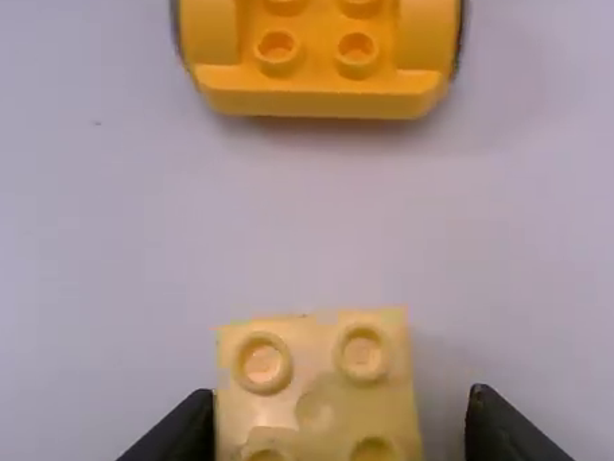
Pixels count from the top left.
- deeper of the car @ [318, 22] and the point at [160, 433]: The car @ [318, 22].
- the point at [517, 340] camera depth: 104 millimetres.
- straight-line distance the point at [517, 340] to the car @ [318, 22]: 77 millimetres.
